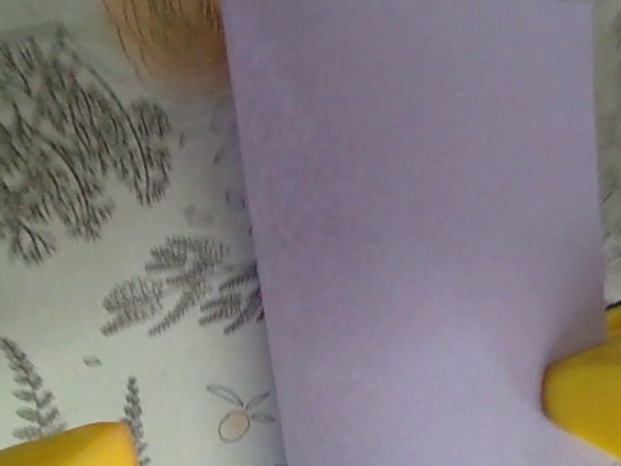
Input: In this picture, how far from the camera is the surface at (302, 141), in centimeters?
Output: 12.2 centimeters
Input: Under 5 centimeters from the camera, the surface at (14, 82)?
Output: nope
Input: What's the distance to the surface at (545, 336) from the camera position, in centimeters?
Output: 14.6 centimeters
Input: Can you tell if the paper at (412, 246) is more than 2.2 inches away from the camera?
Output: yep
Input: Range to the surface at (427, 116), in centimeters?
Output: 12.7 centimeters
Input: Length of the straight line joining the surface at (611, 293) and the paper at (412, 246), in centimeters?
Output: 17.2 centimeters
